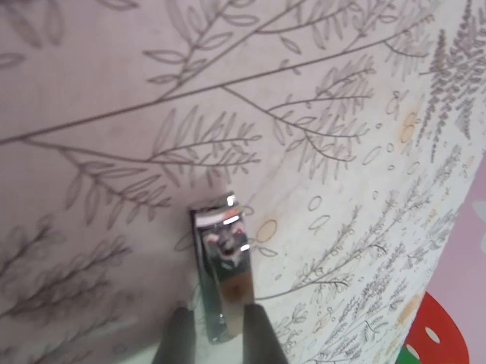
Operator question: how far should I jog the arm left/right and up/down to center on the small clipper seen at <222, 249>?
Right 0.0 inches and up 1.0 inches.
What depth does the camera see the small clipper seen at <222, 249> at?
3.5 inches.
